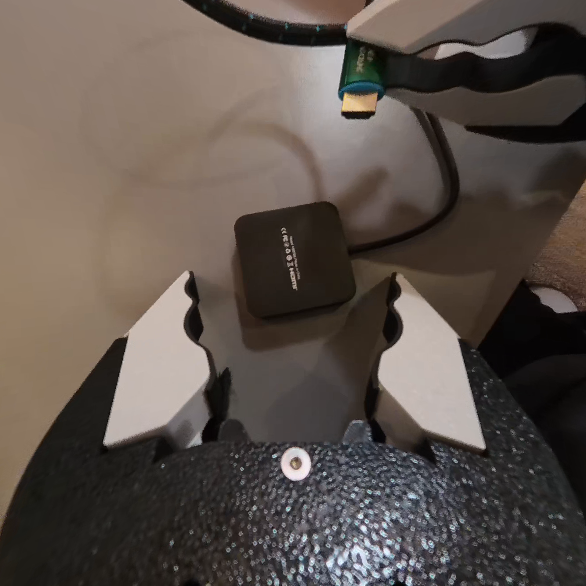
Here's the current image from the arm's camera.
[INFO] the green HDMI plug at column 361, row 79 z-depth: 10.0 cm.
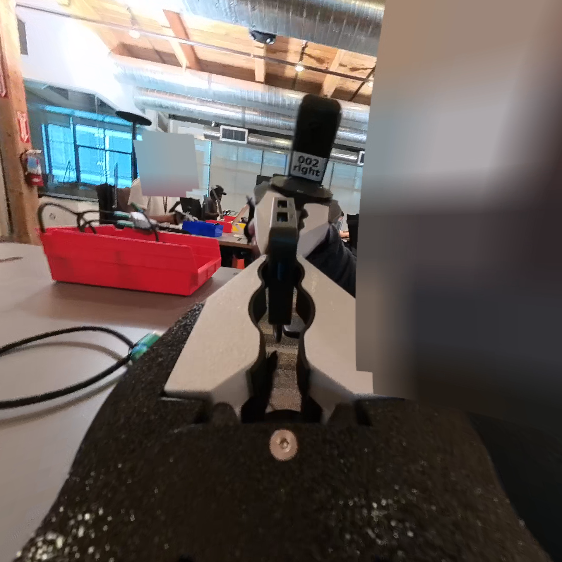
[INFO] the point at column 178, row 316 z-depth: 39.0 cm.
